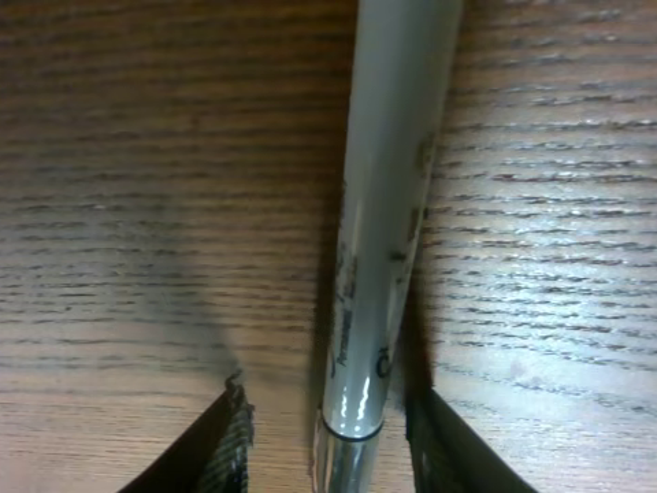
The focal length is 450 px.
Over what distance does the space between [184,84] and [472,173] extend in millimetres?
43

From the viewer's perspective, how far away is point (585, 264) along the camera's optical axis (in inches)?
2.86

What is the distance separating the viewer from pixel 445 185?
2.63 inches

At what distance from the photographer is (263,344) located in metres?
0.09

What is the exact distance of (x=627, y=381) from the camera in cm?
8.8

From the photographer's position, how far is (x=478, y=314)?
0.08 metres

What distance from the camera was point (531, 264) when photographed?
0.07m

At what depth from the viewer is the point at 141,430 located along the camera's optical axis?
0.12 m

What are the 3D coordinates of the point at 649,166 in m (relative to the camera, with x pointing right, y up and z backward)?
(0.045, 0.011, -0.062)

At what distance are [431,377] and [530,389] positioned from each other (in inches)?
0.81

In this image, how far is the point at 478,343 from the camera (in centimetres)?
8.6

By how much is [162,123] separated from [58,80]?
0.01 m

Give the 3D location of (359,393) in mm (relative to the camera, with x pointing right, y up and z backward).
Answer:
(6, -27, -81)

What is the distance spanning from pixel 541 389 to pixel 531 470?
0.106 feet

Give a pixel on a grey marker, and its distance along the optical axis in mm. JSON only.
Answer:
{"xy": [385, 206], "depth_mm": 62}

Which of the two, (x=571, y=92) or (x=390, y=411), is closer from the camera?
(x=571, y=92)

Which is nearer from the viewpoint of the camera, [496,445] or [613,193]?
[613,193]

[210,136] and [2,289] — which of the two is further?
[2,289]
